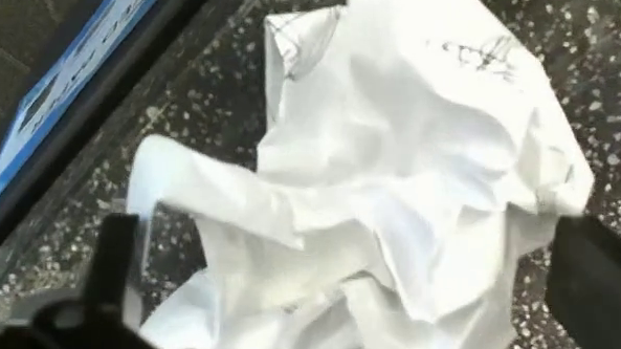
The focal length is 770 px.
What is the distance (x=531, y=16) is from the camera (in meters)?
0.20

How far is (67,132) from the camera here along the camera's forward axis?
390 mm

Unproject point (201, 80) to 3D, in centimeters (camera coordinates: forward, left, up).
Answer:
(19.5, 2.8, 2.4)

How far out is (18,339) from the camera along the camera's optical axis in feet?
0.35

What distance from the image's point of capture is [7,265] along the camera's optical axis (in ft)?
0.73

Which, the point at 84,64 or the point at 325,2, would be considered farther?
the point at 84,64

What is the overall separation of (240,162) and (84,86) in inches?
8.76

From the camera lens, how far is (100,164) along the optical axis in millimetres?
206

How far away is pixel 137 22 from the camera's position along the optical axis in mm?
387

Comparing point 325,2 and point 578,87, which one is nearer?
point 325,2

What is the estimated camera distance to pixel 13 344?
10.7 cm

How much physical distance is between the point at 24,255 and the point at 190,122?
0.06 m

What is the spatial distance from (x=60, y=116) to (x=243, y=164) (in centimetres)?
23.3

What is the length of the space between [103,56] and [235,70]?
0.23 meters

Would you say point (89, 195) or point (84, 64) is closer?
point (89, 195)

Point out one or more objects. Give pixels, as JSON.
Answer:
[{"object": "crumpled white paper scrap", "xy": [391, 191]}]

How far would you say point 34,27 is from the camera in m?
1.02

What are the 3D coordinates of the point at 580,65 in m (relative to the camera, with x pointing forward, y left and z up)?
(0.208, -0.068, 0.028)
